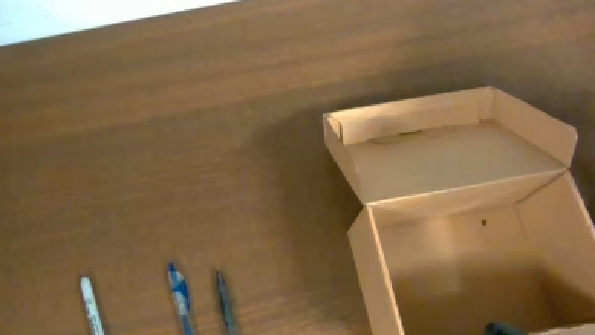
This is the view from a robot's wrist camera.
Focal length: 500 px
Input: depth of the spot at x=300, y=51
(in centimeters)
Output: 63.8 centimeters
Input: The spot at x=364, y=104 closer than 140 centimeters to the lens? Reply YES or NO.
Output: YES
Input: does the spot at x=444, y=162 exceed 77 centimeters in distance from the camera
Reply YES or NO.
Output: NO
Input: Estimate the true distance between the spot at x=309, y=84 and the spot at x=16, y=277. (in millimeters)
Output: 408 millimeters
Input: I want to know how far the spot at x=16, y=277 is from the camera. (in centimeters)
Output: 51.5 centimeters
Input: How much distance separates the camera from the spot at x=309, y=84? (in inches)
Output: 24.5 inches
